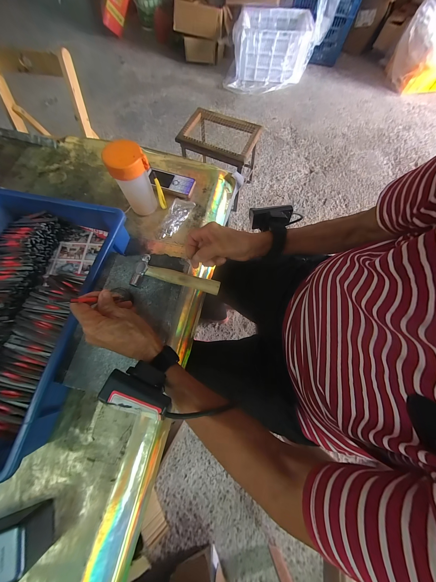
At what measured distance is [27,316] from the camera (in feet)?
1.10

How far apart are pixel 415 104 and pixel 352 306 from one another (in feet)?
7.34

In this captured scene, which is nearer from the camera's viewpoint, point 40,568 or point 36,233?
point 40,568

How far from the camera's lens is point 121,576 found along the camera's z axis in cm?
27.5

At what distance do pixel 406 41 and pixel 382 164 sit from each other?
2.630 feet

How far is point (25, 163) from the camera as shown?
0.50 meters

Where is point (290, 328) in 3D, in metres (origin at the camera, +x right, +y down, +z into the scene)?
(0.125, 0.064, 0.332)

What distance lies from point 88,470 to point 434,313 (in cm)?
47.0

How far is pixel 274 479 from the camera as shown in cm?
17.9

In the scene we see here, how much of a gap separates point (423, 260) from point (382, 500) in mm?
189

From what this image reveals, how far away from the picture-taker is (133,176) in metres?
0.35

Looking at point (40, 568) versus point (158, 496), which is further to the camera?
point (158, 496)

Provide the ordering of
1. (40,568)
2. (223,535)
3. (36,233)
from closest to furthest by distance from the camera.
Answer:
(40,568) < (36,233) < (223,535)

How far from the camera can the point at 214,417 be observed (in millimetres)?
210

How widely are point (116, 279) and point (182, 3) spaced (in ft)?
7.51

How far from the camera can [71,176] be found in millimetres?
488

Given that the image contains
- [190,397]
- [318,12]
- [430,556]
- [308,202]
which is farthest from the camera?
[318,12]

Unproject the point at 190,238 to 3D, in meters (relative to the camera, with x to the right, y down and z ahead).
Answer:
(-0.047, -0.089, 0.326)

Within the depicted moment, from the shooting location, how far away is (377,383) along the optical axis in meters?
0.18

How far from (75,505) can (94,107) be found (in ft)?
6.63

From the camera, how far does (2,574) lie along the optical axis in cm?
22.0

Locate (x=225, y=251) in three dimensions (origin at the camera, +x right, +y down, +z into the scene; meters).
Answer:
(0.011, -0.060, 0.289)

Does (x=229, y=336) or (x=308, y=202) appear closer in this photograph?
(x=229, y=336)
